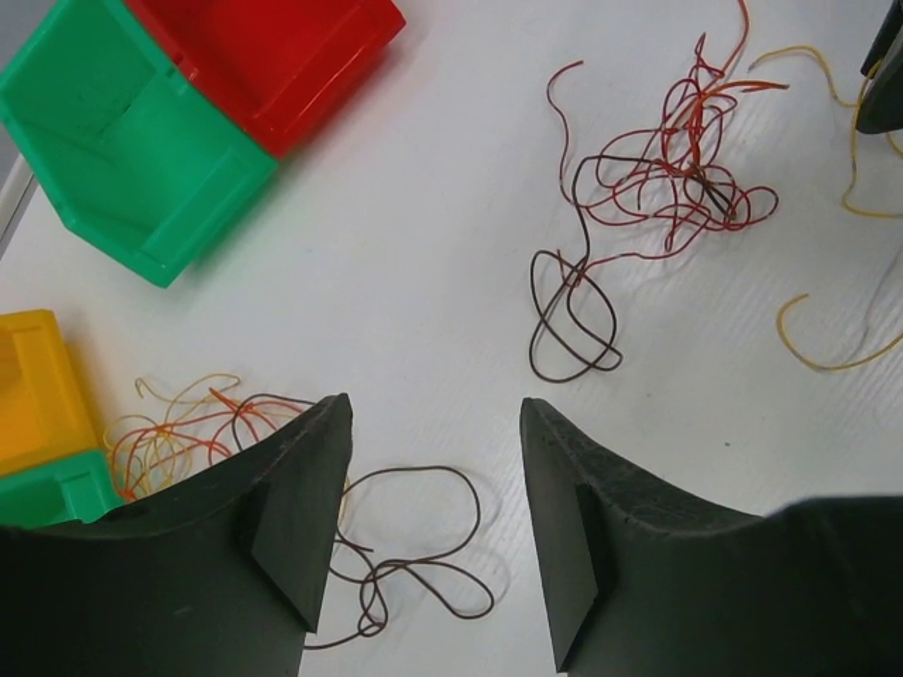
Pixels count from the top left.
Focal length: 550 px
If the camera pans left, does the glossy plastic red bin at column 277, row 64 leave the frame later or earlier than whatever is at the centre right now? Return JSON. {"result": "later"}
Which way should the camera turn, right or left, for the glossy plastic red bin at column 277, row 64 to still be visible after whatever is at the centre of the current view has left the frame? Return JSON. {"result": "left"}
